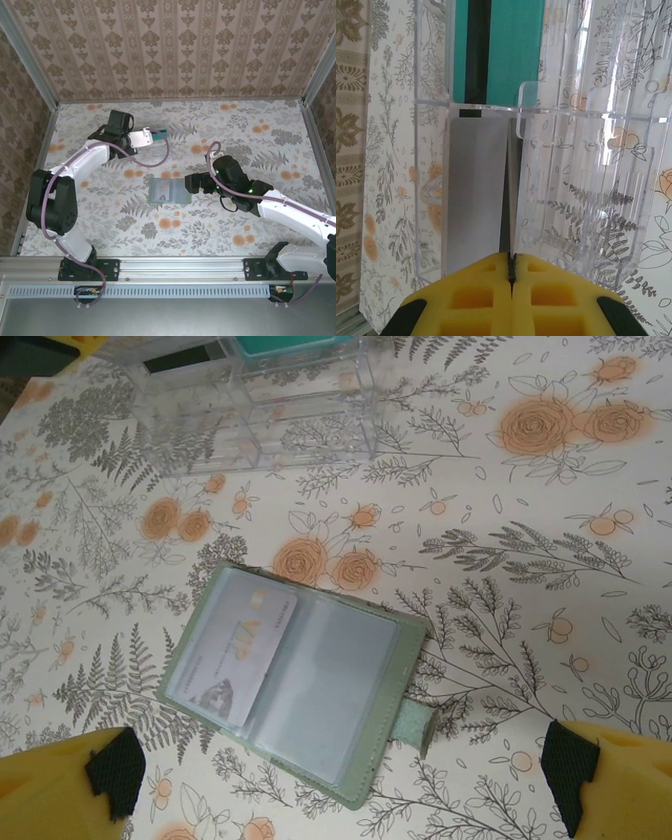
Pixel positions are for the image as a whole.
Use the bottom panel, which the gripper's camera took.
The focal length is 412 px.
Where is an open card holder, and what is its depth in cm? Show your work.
Pixel: (303, 688)
Endpoints: (259, 753), (320, 591)
Apparent size = √((320 − 259)² + (753 − 591)²) = 173 px
Actual size ≈ 10.2 cm
Distance = focal length × actual size ÷ apparent size = 412 × 10.2 ÷ 173 = 24.3 cm
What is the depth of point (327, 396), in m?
0.324
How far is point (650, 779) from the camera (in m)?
0.064
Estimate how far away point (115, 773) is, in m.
0.083
